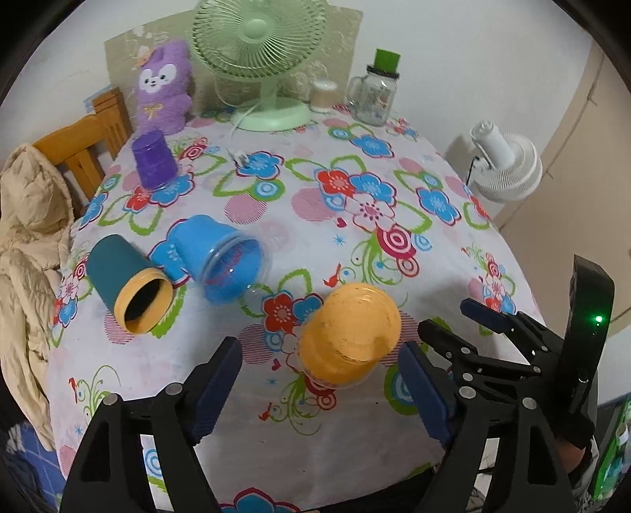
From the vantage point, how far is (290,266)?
251 mm

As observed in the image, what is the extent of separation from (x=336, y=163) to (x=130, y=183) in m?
0.351

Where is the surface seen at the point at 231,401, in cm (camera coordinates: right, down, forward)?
(-7.3, 10.7, 17.8)

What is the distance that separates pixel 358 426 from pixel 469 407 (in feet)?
0.478

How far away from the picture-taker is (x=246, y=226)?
271 millimetres

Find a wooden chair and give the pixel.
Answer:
(79, 154)

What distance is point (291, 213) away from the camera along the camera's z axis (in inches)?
11.38

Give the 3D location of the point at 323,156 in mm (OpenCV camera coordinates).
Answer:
(9, -196, 365)

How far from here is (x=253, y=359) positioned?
199 millimetres

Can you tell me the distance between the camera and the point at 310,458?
6.30 inches

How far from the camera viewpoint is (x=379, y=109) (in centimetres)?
42.0

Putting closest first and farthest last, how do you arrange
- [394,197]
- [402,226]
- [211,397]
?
1. [211,397]
2. [402,226]
3. [394,197]

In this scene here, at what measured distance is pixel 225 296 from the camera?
0.220 metres

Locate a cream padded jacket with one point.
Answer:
[28,236]

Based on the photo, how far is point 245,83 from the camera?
417 mm

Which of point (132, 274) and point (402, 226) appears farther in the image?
point (402, 226)

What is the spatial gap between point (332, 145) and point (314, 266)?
25.9 centimetres

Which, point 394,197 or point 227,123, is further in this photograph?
point 227,123

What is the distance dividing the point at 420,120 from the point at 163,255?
76.8 cm
